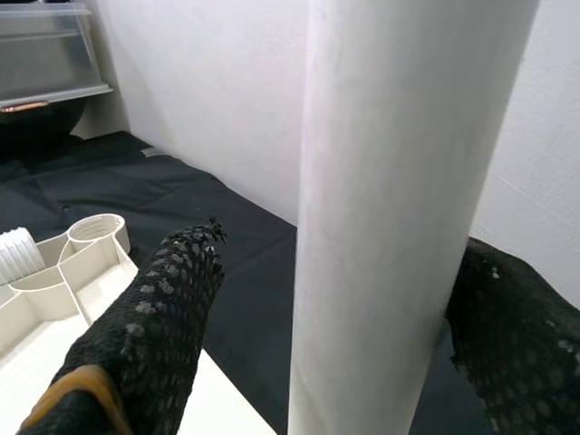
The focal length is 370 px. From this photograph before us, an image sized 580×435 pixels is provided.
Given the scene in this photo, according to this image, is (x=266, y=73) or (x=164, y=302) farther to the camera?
(x=266, y=73)

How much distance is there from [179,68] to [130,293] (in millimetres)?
548

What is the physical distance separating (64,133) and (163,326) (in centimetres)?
82.5

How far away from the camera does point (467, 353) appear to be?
7.8 cm

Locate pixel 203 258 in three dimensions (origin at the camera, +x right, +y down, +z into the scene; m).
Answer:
(-0.021, 0.010, 0.086)

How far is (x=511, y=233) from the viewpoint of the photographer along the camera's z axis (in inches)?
12.19

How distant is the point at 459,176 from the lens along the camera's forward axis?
0.06 metres

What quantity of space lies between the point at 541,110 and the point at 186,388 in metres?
0.30

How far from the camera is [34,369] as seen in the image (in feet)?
0.82

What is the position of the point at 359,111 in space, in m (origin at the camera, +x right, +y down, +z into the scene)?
(0.010, -0.015, 0.054)

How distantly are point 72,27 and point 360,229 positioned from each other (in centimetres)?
76.2

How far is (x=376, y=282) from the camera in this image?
64 mm

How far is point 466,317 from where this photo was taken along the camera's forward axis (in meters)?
0.08

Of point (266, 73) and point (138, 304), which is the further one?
point (266, 73)

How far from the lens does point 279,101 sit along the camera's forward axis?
432 mm

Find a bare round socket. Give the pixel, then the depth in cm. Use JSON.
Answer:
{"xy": [94, 230], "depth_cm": 35.1}

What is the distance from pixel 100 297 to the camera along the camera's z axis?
303 millimetres

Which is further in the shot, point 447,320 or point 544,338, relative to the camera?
point 447,320
